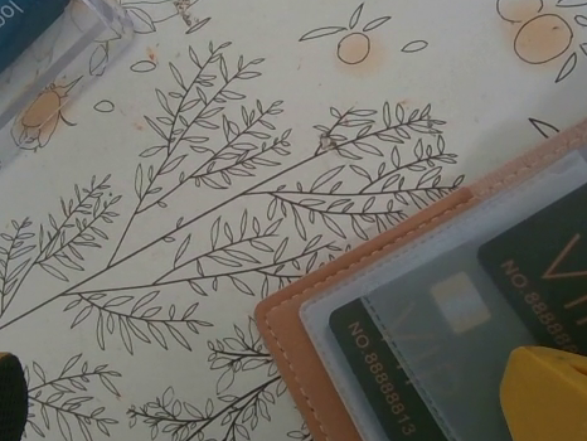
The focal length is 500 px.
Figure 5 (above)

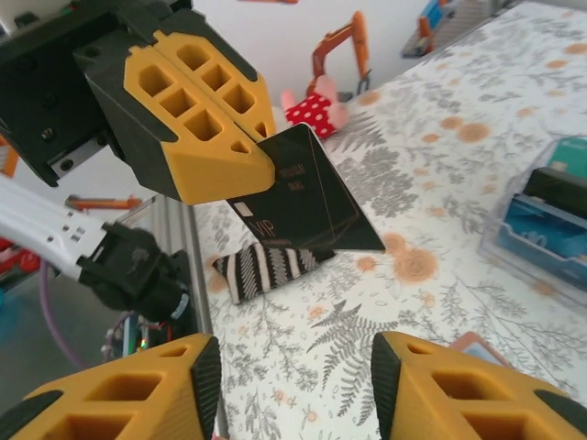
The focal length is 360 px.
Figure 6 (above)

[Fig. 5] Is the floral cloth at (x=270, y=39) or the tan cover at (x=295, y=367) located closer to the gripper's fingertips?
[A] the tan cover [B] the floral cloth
[A] the tan cover
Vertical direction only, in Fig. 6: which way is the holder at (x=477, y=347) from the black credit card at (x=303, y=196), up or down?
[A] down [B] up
[A] down
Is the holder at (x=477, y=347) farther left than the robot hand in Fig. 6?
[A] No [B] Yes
[A] No
